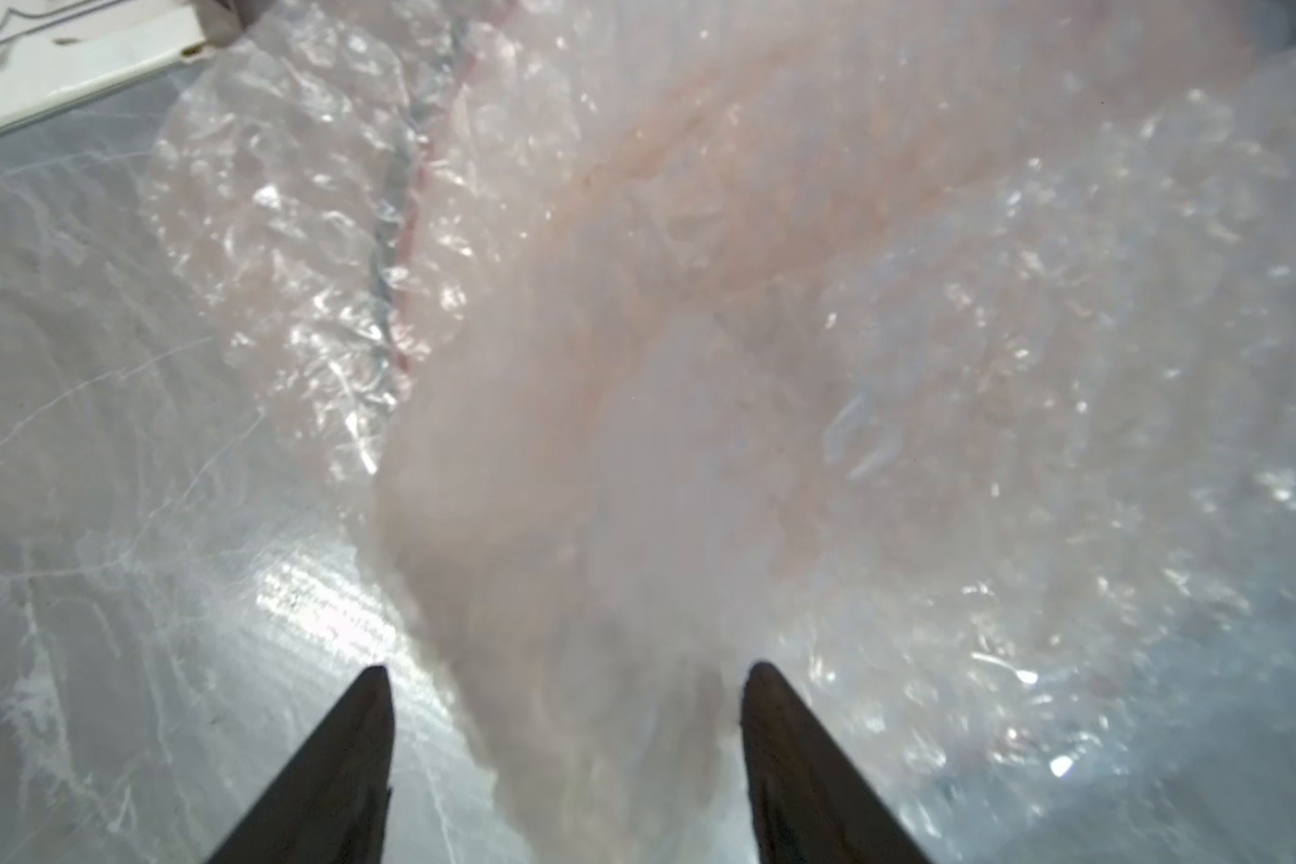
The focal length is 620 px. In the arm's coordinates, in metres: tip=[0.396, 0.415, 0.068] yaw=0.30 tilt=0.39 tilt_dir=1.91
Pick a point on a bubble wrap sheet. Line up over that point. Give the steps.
Bubble wrap sheet: at (584, 209)
Going straight down, the gripper lands at: (577, 564)
Offset right in the image ≈ 0.001 m
Offset up in the image ≈ 0.075 m
Image right, in the arm's axes = (cos(yaw), sin(yaw)) = (cos(0.30), sin(0.30)) = (0.955, 0.296)
Image up, in the arm's axes = (-sin(yaw), cos(yaw)) = (-0.296, 0.955)
Move = offset right × image right + offset up × image up = 0.001 × (0.955, 0.296) + 0.075 × (-0.296, 0.955) = (-0.021, 0.072) m
Target = tip + move = (0.396, 0.415) + (-0.021, 0.072) = (0.375, 0.487) m
Distance to move = √((-0.021)² + 0.072²) = 0.075 m
Lined up before the move (within 0.02 m)? 0.075 ≥ 0.02, so no
